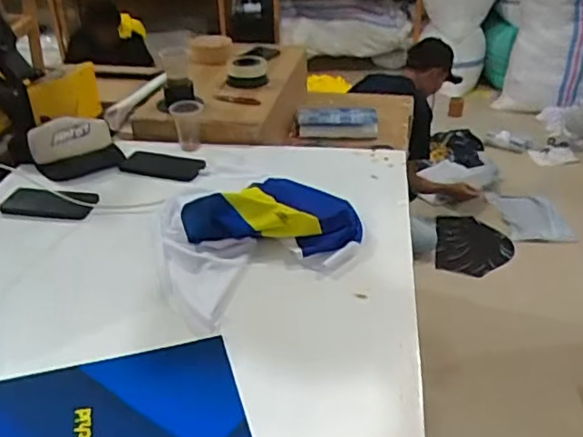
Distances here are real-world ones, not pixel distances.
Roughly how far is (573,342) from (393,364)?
140.7 centimetres

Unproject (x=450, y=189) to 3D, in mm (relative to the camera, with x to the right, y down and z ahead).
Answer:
(662, -123, 2532)

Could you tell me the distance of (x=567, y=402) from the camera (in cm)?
176.8

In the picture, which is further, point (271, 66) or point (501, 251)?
point (501, 251)

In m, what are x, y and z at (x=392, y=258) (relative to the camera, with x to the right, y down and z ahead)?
(0.156, 0.063, 0.938)

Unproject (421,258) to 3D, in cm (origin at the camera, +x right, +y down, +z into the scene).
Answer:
(47.0, 14.6, 219.6)

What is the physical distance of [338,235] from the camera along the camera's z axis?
0.95m

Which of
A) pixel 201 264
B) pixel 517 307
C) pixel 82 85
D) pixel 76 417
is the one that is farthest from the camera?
pixel 517 307

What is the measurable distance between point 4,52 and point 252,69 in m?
0.61

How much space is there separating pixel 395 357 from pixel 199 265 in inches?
12.87

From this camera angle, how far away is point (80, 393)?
70.8 centimetres

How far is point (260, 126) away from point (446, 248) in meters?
1.15

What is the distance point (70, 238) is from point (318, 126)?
2.444ft

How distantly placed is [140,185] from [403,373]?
635 mm

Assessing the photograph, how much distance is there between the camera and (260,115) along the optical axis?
4.526 feet

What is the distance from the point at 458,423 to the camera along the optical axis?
1723mm

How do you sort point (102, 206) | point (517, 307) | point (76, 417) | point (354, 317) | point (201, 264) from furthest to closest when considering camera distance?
point (517, 307) → point (102, 206) → point (201, 264) → point (354, 317) → point (76, 417)

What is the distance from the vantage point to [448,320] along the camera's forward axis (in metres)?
1.92

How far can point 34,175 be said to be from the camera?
1143mm

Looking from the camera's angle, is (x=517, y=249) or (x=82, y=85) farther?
(x=517, y=249)

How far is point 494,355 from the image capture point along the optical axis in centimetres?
182.5

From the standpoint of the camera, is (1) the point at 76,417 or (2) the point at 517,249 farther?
(2) the point at 517,249

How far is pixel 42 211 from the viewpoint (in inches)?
42.12
